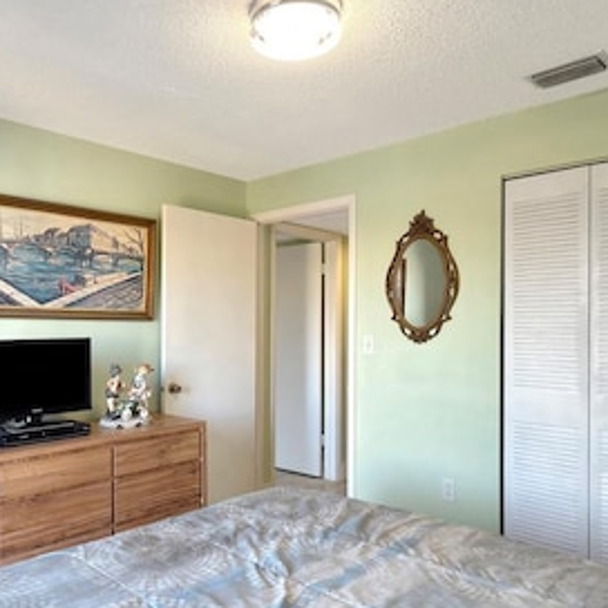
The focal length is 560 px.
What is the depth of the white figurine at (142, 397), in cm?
328.5
